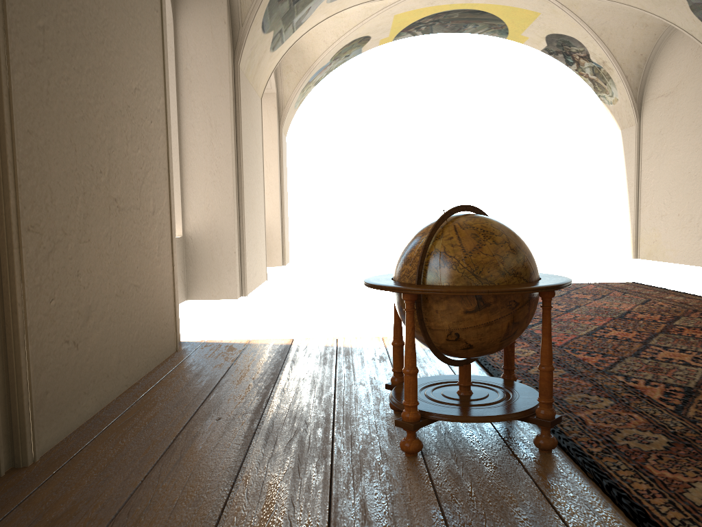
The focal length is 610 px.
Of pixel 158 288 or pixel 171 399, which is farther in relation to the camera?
pixel 158 288

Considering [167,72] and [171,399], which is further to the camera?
[167,72]

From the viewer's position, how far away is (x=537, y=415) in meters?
3.52

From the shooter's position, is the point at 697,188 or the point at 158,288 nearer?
the point at 158,288

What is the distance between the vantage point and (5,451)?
3.38 metres

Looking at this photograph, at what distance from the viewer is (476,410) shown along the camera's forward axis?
3.54 metres

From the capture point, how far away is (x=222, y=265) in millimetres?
10814

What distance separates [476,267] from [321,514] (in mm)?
1541

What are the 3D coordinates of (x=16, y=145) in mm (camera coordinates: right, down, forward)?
(-1855, -720, 3373)

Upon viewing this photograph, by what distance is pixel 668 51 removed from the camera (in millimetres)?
17188

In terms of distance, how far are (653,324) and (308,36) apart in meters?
13.1

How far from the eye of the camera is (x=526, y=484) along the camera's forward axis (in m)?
3.09

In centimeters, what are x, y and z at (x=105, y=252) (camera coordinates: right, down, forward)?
(-187, -17, 464)

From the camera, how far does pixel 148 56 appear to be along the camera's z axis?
5.78 meters

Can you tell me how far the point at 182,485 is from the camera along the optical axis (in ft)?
10.4

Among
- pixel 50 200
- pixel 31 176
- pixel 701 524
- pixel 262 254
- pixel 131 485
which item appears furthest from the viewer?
pixel 262 254

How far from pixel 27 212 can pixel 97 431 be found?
150cm

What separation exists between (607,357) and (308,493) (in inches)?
148

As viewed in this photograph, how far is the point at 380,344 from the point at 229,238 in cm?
501

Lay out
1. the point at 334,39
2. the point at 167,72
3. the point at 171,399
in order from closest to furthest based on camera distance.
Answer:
the point at 171,399
the point at 167,72
the point at 334,39

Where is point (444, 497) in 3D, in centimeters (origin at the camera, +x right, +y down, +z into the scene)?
(46, 108, 298)

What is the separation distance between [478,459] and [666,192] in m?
16.7

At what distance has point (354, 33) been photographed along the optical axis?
17.5m
